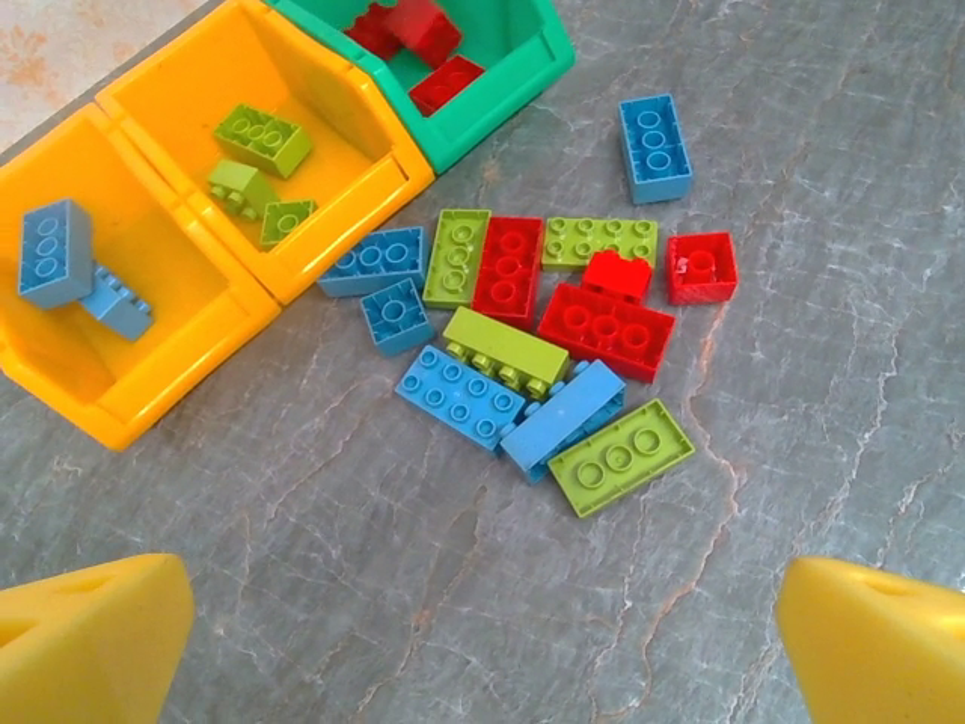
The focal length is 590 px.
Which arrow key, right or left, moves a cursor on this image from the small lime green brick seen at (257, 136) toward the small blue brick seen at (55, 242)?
left
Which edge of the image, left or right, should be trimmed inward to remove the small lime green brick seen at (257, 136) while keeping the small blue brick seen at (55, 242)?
right
